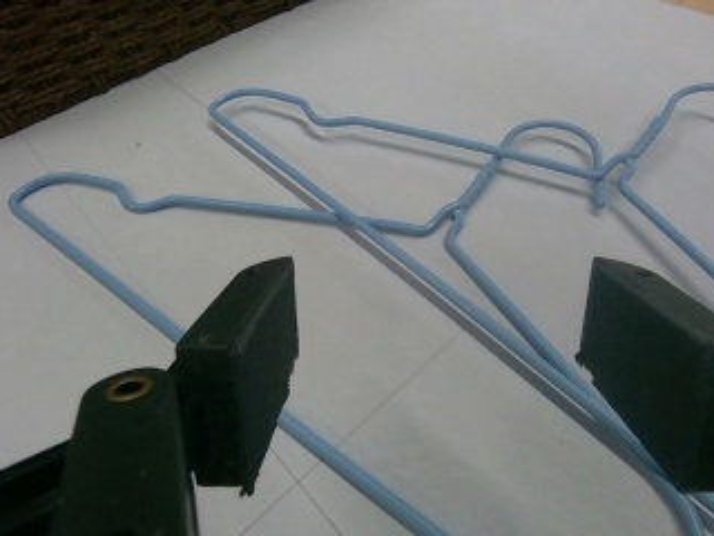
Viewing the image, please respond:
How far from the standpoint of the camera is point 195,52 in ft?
1.15

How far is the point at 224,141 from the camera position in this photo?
0.28 m

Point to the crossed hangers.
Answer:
(427, 211)

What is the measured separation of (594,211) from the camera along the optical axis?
0.710 feet

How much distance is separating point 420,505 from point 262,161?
0.19 m

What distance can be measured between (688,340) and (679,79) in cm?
28.0

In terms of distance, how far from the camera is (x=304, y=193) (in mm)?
247

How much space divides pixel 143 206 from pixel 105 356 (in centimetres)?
8.3

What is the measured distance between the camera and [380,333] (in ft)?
0.62

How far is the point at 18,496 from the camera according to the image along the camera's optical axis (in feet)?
0.21

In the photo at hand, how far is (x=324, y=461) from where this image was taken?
0.531 ft

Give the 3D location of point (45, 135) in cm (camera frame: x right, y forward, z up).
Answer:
(-18.5, 30.4, 7.9)

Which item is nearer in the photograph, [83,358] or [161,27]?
[83,358]

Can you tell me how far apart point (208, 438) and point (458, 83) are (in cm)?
27.5

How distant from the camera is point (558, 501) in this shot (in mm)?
144

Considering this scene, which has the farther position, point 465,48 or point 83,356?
point 465,48

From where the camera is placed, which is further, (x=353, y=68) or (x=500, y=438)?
(x=353, y=68)

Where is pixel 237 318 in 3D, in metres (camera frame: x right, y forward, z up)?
(-0.018, 0.077, -0.008)
